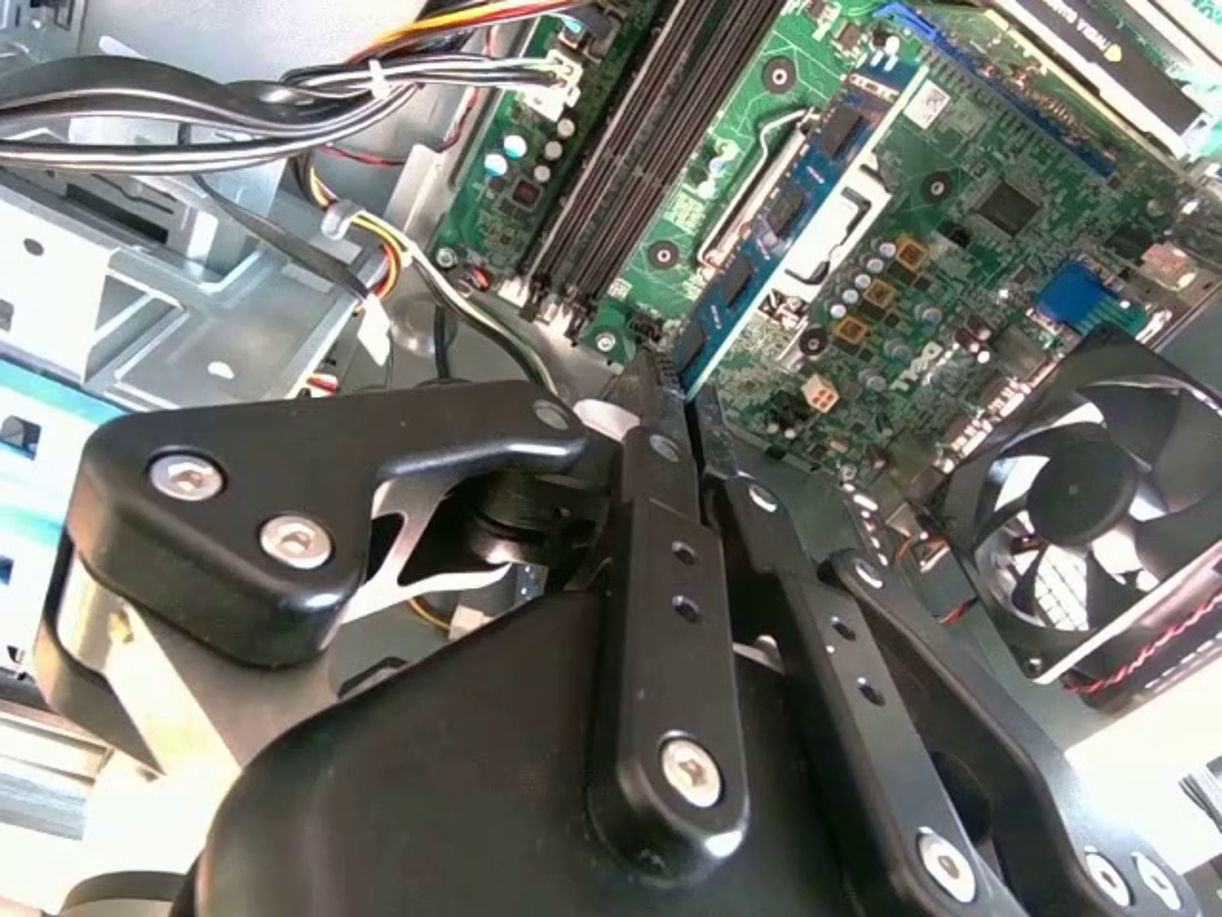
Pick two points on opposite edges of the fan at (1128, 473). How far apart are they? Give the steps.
Actual size ~ 9.3 cm
Edge pixels: (993, 614), (1207, 393)
Size in the image = sqrt((1207 - 993)**2 + (614 - 393)**2) = 308 px
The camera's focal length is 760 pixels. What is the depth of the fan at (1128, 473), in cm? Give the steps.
Depth = focal length * actual size / size in the image = 760 * 9.3 / 308 = 22.9 cm
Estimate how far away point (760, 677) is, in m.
0.091
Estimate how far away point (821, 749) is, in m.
0.080
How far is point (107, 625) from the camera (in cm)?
7.7
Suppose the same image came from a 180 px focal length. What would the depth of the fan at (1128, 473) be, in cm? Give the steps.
Depth = focal length * actual size / size in the image = 180 * 9.3 / 308 = 5.4 cm
